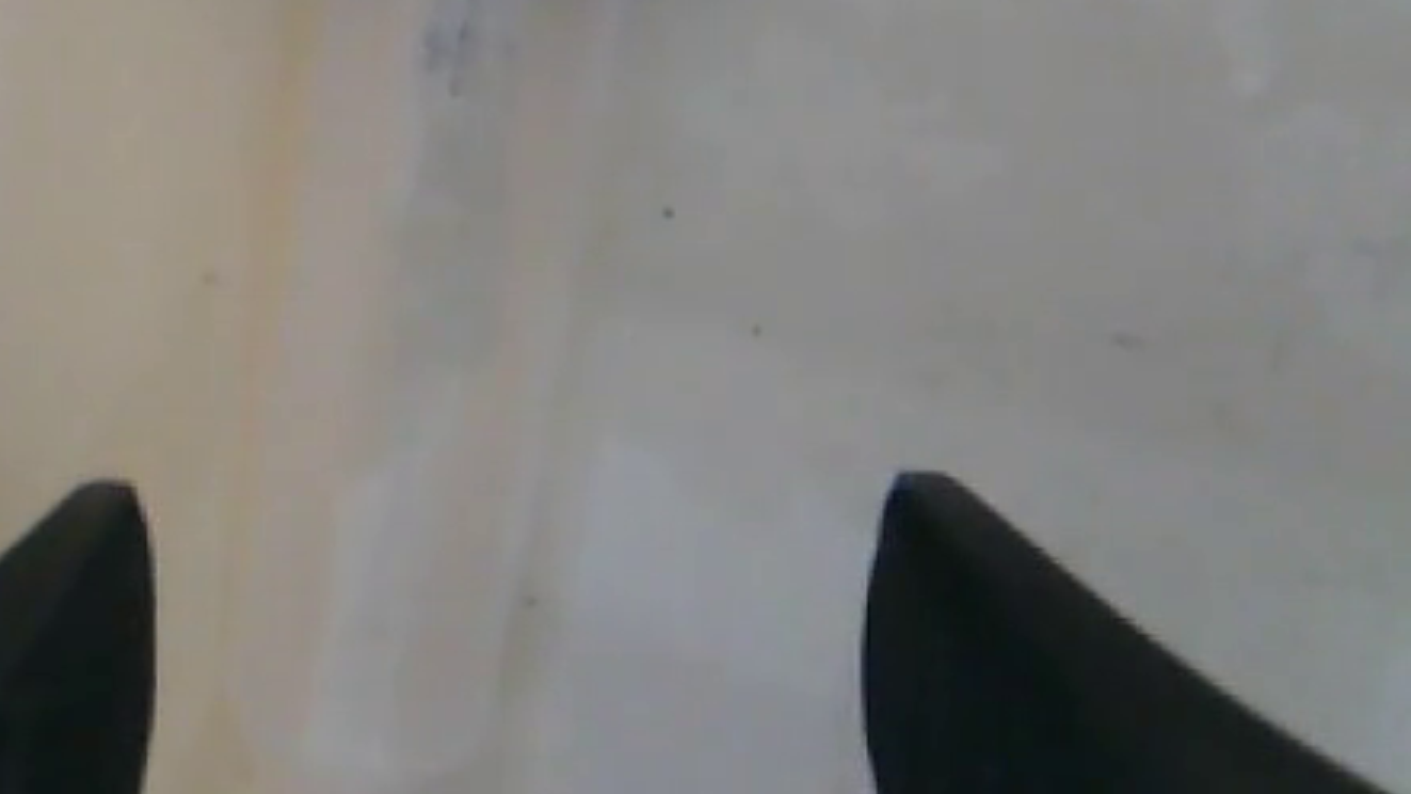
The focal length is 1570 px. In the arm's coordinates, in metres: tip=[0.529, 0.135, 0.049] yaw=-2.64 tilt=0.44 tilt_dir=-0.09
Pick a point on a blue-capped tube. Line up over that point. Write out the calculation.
Blue-capped tube: at (475, 209)
Going straight down, the gripper lands at: (668, 434)
Gap right in the image ≈ -0.022 m
Gap up in the image ≈ 0.022 m
Image right, in the arm's axes = (cos(yaw), sin(yaw)) = (cos(-2.64), sin(-2.64)) = (-0.877, -0.481)
Image up, in the arm's axes = (-sin(yaw), cos(yaw)) = (0.481, -0.877)
Move = gap right × image right + gap up × image up = -0.022 × (-0.877, -0.481) + 0.022 × (0.481, -0.877) = (0.030, -0.009) m
New position = tip + move = (0.529, 0.135) + (0.030, -0.009) = (0.559, 0.126) m
Distance to move = √(0.030² + (-0.009)²) = 0.031 m
Lined up before the move (within 0.02 m)? 0.031 ≥ 0.02, so no
